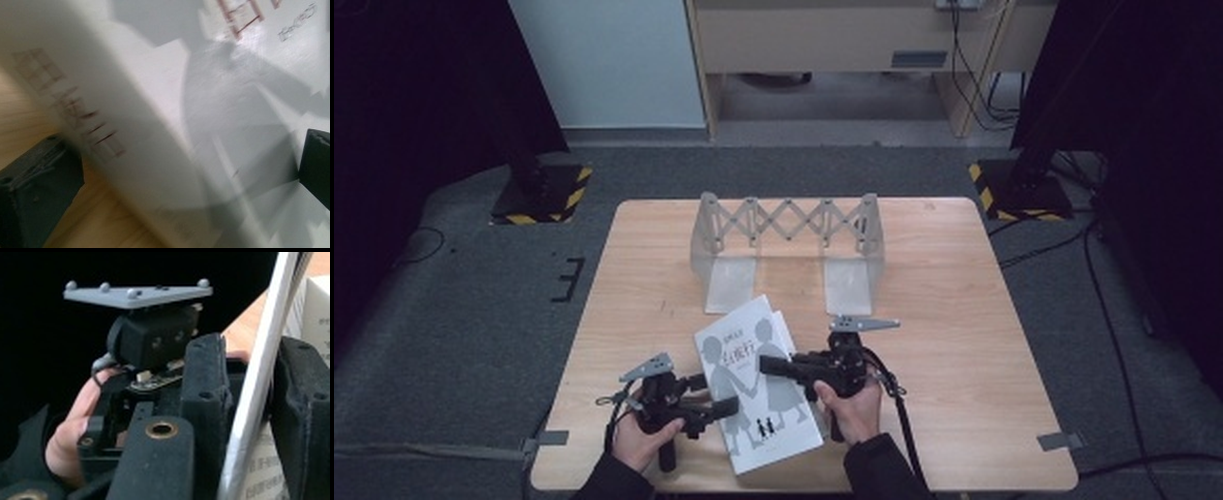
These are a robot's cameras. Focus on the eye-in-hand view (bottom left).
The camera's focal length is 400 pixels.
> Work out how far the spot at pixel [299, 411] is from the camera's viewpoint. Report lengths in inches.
about 3.0 in
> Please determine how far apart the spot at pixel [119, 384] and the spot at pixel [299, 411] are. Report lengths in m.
about 0.183 m
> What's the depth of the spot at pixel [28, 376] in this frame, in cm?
about 128.1 cm
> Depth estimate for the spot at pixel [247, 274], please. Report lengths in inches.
about 48.2 in
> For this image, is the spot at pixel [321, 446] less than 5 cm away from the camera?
no
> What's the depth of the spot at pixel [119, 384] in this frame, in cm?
about 25.1 cm
